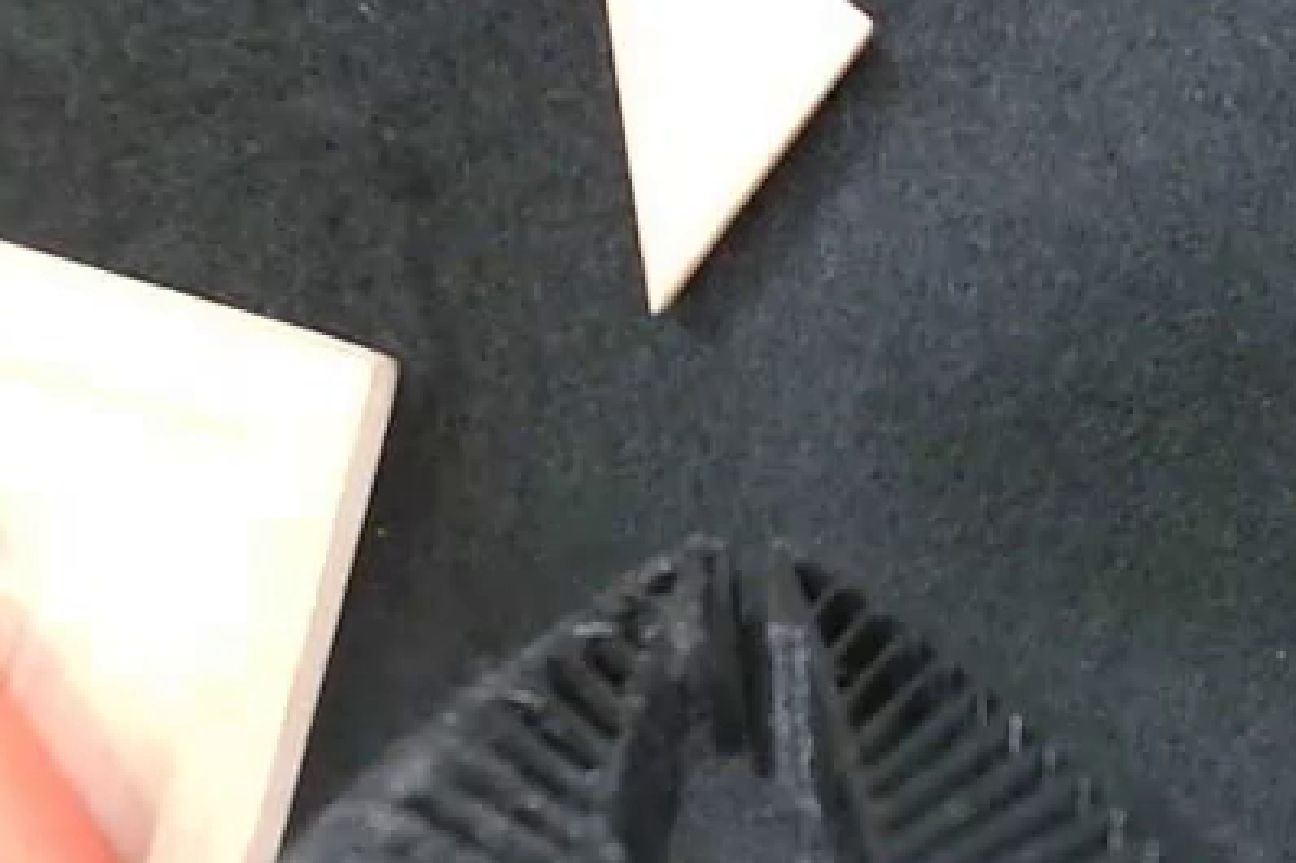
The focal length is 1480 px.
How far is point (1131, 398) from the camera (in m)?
0.150
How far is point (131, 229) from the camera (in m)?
0.149
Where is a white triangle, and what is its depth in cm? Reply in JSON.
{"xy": [731, 40], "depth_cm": 13.9}
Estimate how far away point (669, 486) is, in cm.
15.1
